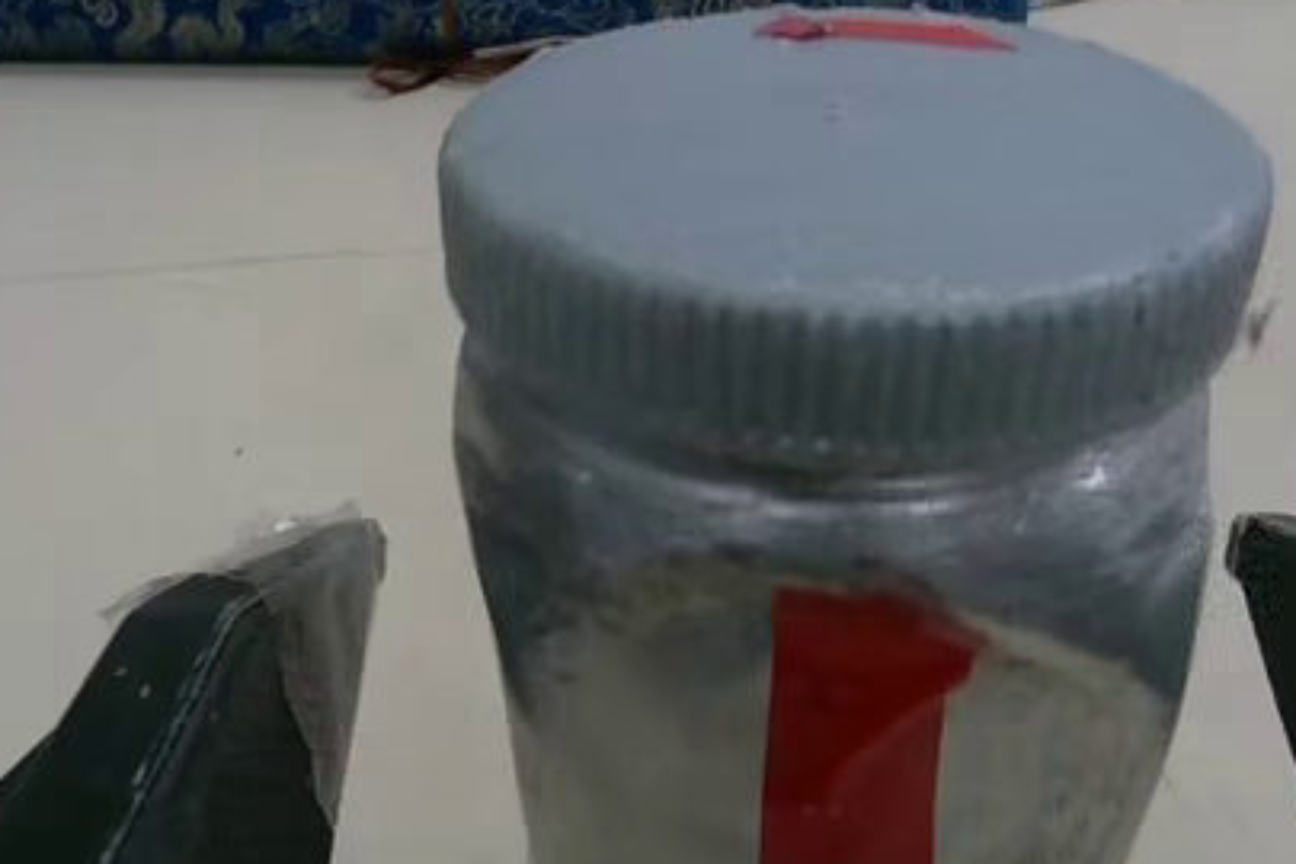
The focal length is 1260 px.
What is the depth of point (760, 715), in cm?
6.7
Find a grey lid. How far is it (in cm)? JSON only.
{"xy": [728, 235], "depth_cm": 5.9}
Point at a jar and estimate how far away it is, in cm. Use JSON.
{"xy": [849, 305], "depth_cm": 5.5}
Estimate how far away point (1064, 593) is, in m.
0.07
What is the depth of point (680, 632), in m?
0.07
